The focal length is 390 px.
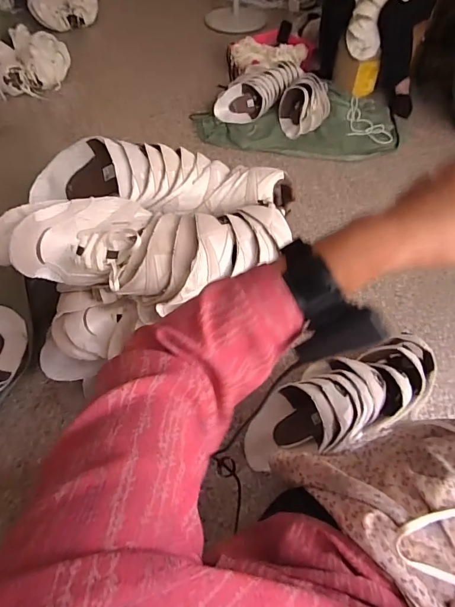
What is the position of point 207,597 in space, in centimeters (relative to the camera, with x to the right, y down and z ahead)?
(-0.9, 13.5, 17.9)

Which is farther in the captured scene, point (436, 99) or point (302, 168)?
point (436, 99)

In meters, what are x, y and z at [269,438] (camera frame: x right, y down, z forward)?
(0.096, 0.305, 0.883)

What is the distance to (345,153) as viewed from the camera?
1654mm

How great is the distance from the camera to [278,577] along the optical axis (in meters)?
0.38

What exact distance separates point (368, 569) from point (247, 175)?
2.065 feet

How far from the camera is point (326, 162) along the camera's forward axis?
160.9 cm

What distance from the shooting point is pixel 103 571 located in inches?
5.97

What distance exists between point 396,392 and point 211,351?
2.397ft

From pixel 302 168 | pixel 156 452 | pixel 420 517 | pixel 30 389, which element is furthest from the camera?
pixel 302 168

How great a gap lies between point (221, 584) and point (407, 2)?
6.504 ft

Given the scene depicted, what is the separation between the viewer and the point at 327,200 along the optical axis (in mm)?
1434

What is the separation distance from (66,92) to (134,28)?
76.4 cm

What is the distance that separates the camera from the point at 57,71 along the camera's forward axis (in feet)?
6.02

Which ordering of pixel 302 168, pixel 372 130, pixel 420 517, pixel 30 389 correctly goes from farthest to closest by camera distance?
1. pixel 372 130
2. pixel 302 168
3. pixel 30 389
4. pixel 420 517

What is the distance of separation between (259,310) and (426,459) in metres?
0.35

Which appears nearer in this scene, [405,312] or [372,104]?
[405,312]

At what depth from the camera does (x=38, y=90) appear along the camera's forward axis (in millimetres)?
1860

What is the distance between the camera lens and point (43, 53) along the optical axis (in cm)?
177.1

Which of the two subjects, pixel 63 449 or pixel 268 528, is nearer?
pixel 63 449

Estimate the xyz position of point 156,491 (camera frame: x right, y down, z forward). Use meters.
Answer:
(-0.037, 0.098, 0.203)

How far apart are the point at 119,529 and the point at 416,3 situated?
2079 mm

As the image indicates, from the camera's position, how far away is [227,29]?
7.907 feet
